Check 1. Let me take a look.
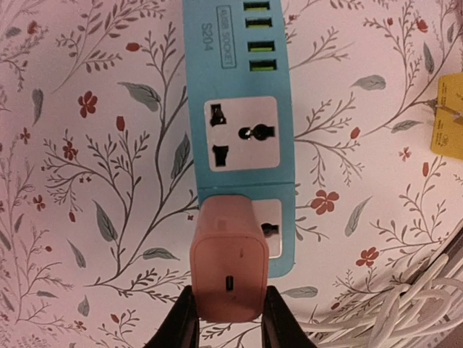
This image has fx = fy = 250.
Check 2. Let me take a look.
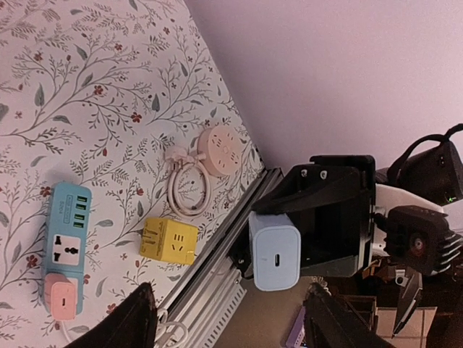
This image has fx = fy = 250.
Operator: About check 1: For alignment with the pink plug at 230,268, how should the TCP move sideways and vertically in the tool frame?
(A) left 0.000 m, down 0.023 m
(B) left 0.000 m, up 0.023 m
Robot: (B)
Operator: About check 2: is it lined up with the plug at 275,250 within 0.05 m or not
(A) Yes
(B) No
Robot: (A)
